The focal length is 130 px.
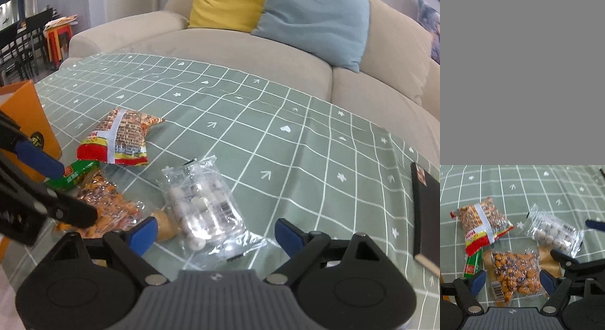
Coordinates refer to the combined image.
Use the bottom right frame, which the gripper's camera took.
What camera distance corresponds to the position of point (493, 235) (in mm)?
184

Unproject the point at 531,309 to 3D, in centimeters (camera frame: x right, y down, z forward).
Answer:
(0.5, 3.3, 6.3)

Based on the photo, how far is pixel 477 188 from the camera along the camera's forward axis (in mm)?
245

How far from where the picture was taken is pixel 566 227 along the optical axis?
0.235 metres

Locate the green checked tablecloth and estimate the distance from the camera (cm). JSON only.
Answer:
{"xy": [512, 184], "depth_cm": 25.9}

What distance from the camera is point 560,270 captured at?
198mm

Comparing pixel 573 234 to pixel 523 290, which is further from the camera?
pixel 573 234

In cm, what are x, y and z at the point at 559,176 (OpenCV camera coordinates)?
(10.1, -18.6, 29.2)

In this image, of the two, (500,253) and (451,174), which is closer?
(500,253)

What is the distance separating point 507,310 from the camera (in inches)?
2.42

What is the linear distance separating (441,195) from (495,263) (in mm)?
208

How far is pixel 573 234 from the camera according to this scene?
229mm

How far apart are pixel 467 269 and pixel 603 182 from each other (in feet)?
1.494

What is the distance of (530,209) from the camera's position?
0.240m

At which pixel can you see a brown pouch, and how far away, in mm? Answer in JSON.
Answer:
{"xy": [547, 262], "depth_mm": 199}

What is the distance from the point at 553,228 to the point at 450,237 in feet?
0.619

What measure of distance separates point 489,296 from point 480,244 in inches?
3.14

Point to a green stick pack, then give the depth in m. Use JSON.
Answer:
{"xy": [472, 266], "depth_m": 0.170}

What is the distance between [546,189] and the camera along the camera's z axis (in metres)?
0.266

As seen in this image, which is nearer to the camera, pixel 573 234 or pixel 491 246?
pixel 491 246
